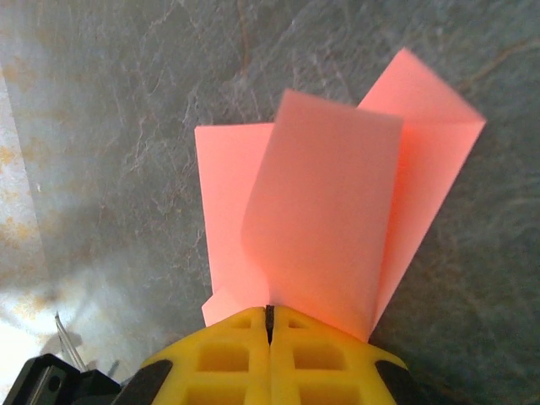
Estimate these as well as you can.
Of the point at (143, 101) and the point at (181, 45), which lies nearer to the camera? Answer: the point at (181, 45)
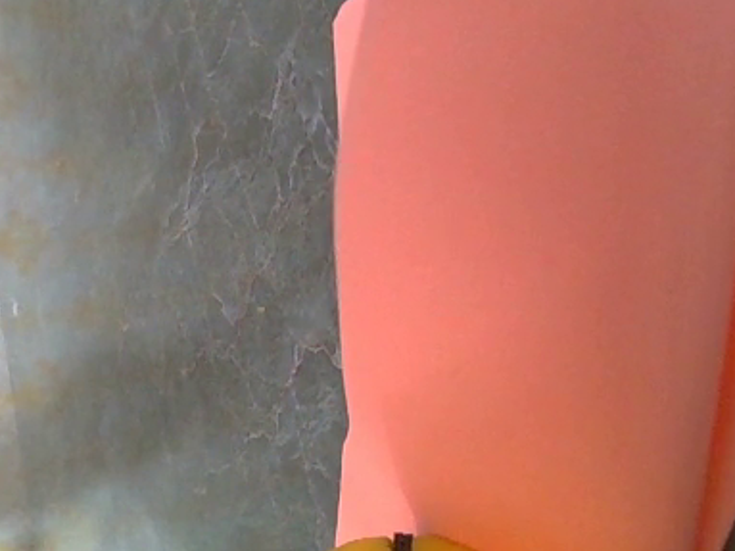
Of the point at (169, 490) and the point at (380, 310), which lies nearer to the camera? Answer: the point at (380, 310)
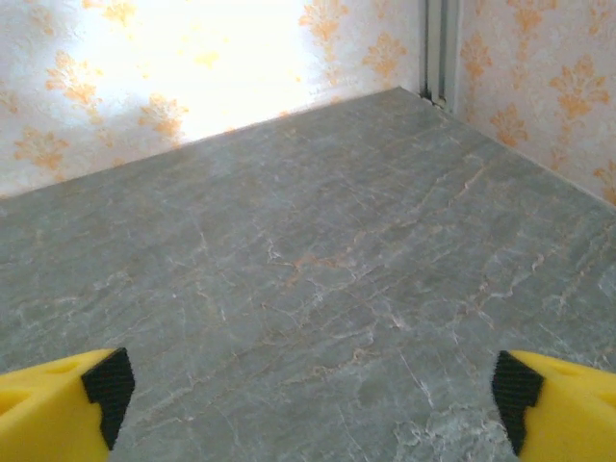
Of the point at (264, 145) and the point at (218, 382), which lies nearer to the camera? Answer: the point at (218, 382)
